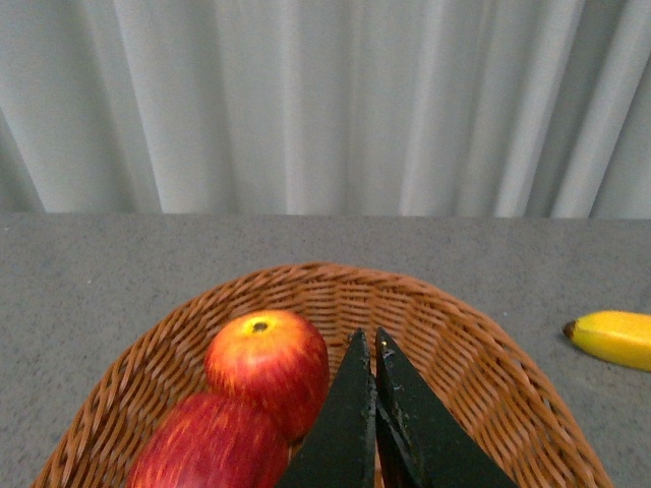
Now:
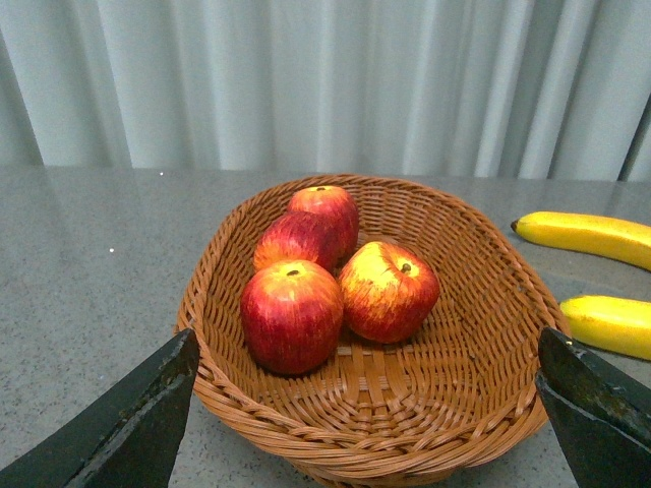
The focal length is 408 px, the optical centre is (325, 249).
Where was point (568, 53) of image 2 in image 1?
[633, 50]
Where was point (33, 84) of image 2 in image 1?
out of view
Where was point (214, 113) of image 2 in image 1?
[146, 141]
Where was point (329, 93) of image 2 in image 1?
[297, 112]
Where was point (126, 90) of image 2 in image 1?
[20, 116]
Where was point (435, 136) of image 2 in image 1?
[444, 165]
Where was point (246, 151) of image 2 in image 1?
[194, 190]
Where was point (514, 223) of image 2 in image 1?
[569, 326]
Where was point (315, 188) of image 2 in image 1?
[252, 323]
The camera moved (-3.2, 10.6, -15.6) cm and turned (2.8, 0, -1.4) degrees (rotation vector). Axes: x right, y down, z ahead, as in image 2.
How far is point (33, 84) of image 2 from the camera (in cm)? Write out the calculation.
Match in image 1: out of view, so can't triangulate
Depth ≈ 60.2 cm
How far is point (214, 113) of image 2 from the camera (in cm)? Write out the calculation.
Match in image 1: (146, 141)
Lens distortion: small
Without the rotation = (146, 141) rotated by (-2.8, 0, 1.4) degrees = (151, 158)
Parallax in x = 151 - 214 = -63 px
Pixels from centre = 151 - 325 = -174 px
Depth = (focal length × move right - pixels from centre × move ahead) / parallax = (408 × (-3.2) - (-174) × (-15.6)) / (-63) = (-1305.6 - 2714.4) / (-63) = -4020 / (-63) = 63.8 cm
